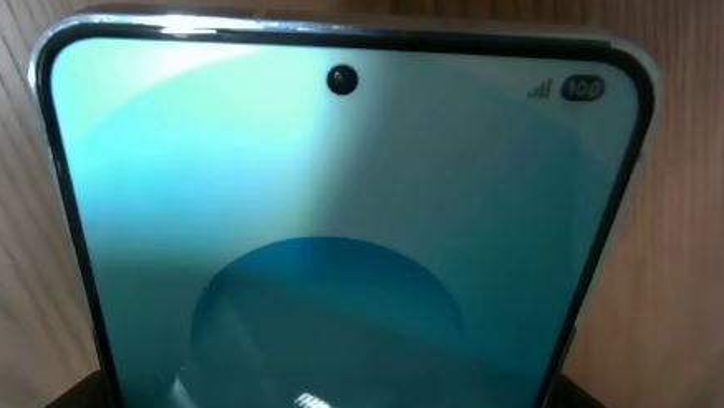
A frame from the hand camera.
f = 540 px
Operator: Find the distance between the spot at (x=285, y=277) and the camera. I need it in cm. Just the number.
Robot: 7.6
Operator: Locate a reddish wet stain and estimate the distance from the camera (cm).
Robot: Can't see any reddish wet stain.
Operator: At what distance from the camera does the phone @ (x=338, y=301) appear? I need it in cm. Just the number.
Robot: 7.8
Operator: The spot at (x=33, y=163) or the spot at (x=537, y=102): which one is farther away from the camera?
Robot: spot at (x=33, y=163)
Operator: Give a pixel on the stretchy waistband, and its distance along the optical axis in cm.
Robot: Not visible.
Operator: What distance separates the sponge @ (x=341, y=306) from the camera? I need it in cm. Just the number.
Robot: Not in this picture.
